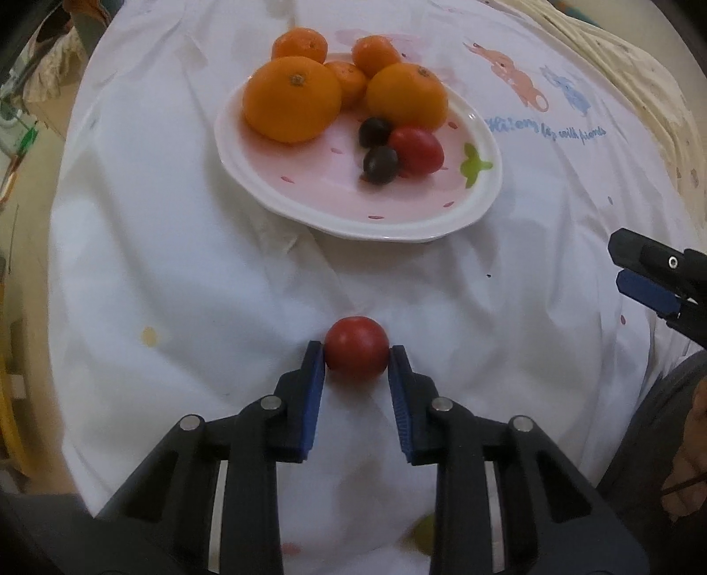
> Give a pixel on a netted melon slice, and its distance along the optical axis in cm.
The camera can't see the netted melon slice from here.
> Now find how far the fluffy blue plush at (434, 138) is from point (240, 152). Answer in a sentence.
I can't spot any fluffy blue plush.
> Camera-to-red tomato at (357, 348) range? Tell me briefly.
11.3 centimeters or so.
> What's the distance from my viewpoint to point (265, 116)? Answer in a sentence.
That's 13.2 centimeters.
> i need the depth for the plate at (463, 217)
Tell me briefly.
Roughly 14.1 centimeters from the viewpoint.
> Nearer to camera: point (194, 224), or point (301, 181)? Answer in a sentence.
The closer one is point (194, 224).
